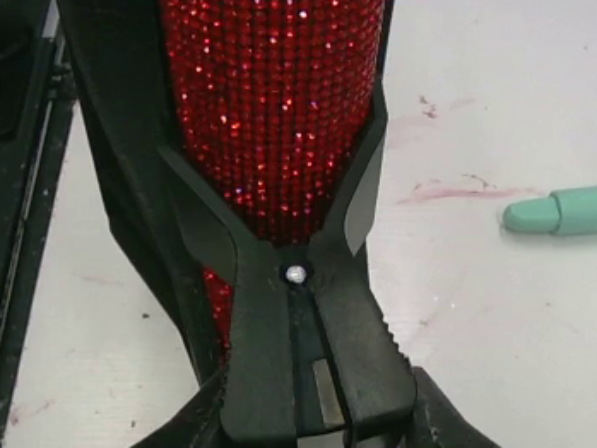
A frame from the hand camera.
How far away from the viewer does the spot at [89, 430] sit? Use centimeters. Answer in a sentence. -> The spot at [89, 430] is at a depth of 41.6 cm.
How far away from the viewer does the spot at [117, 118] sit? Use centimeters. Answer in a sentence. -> The spot at [117, 118] is at a depth of 17.0 cm.
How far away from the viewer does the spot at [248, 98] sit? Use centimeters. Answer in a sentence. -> The spot at [248, 98] is at a depth of 14.7 cm.
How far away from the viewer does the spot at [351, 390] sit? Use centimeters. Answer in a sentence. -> The spot at [351, 390] is at a depth of 11.4 cm.
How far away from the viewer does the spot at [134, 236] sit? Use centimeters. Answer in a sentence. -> The spot at [134, 236] is at a depth of 20.9 cm.
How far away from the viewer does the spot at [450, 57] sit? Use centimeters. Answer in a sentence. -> The spot at [450, 57] is at a depth of 58.2 cm.
